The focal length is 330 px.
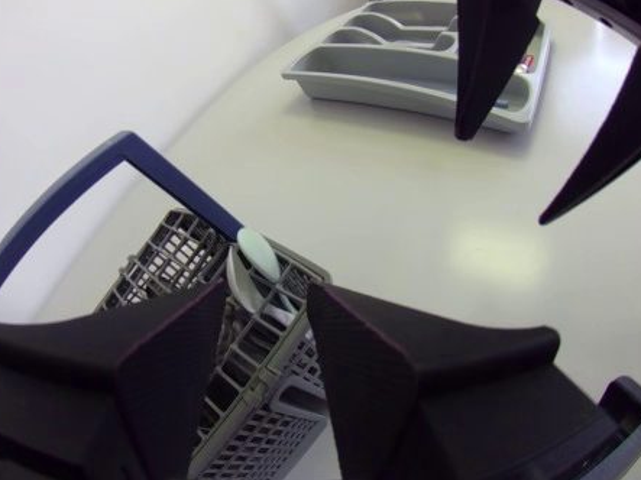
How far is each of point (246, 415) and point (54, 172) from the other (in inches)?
22.28

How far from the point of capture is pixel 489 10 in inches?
3.68

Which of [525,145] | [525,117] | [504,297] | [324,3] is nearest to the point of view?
[504,297]

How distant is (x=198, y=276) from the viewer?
174mm

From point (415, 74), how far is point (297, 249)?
0.928 feet

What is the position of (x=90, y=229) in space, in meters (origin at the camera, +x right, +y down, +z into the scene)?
(-0.435, -0.012, 0.516)

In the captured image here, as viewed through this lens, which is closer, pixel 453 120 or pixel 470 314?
pixel 470 314

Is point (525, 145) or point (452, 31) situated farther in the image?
point (452, 31)

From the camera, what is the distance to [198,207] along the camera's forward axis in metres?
0.155

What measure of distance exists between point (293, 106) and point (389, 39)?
0.217 m

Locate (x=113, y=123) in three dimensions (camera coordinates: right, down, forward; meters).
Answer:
(-0.384, -0.216, 0.498)

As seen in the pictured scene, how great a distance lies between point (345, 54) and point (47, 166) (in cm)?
54.4

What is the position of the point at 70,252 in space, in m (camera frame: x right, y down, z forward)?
(-0.470, 0.035, 0.492)

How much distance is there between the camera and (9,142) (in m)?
0.346

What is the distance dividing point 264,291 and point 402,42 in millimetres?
509

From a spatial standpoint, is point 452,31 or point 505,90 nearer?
point 505,90

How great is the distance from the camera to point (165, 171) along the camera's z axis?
0.441 ft

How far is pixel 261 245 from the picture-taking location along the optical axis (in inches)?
5.76

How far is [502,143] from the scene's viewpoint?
0.966 ft

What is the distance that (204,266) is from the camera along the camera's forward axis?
0.580 feet

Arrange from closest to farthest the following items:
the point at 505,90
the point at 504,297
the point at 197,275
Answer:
the point at 197,275 < the point at 504,297 < the point at 505,90

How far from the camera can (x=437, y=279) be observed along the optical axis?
0.823 feet

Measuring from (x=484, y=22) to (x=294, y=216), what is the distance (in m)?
0.275
